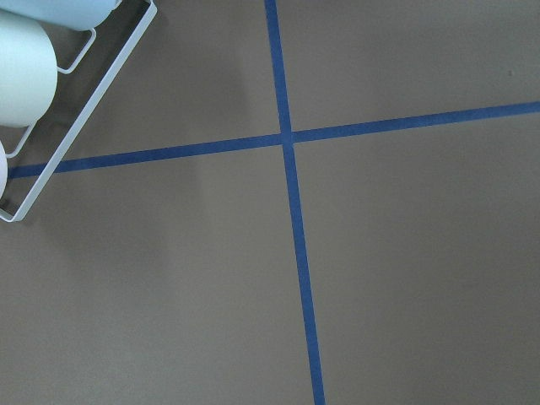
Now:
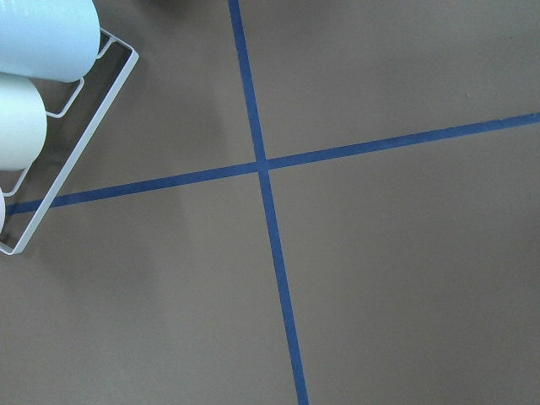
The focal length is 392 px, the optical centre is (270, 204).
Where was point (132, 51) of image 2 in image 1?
[149, 3]
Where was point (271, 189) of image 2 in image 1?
[295, 164]
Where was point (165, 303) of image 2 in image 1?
[176, 281]
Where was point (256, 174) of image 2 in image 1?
[279, 147]
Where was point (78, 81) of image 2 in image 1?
[90, 33]
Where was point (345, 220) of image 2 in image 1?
[373, 202]
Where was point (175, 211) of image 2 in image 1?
[190, 183]
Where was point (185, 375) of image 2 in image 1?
[194, 358]
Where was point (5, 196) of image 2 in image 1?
[7, 157]
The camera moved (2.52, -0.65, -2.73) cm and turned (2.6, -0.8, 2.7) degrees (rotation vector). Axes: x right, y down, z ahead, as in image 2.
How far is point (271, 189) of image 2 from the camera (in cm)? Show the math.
Same point in image 1: (295, 164)
Lens distortion: small
Corrected for the turn = (295, 164) rotated by (-2.6, 0.8, -2.7) degrees = (299, 181)
Parallax in x = 299 - 271 = 28 px
Pixels from centre = 299 - 270 = 29 px
Depth = (focal length * move right - pixels from centre * move ahead) / parallax = (392 * 2.52 - 29 * (-2.73)) / 28 = (987.84 - (-79.17)) / 28 = 1067.01 / 28 = 38.1 cm
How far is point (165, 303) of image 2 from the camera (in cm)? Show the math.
Same point in image 1: (176, 281)
Lens distortion: small
Corrected for the turn = (176, 281) rotated by (-2.6, 0.8, -2.7) degrees = (185, 304)
Parallax in x = 185 - 165 = 20 px
Pixels from centre = 185 - 270 = -85 px
Depth = (focal length * move right - pixels from centre * move ahead) / parallax = (392 * 2.52 - (-85) * (-2.73)) / 20 = (987.84 - 232.05) / 20 = 755.79 / 20 = 37.8 cm
